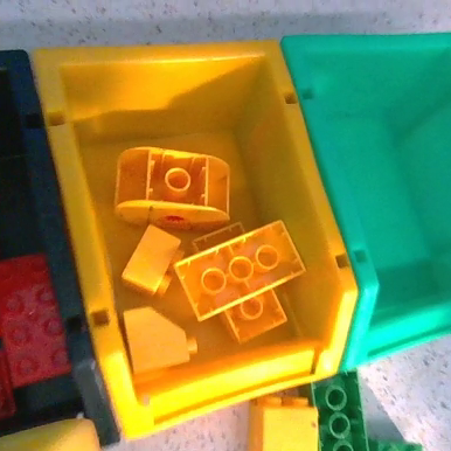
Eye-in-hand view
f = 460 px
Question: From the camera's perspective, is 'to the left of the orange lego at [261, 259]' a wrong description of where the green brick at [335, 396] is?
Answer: yes

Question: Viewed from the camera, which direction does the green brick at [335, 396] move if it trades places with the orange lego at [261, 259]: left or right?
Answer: left

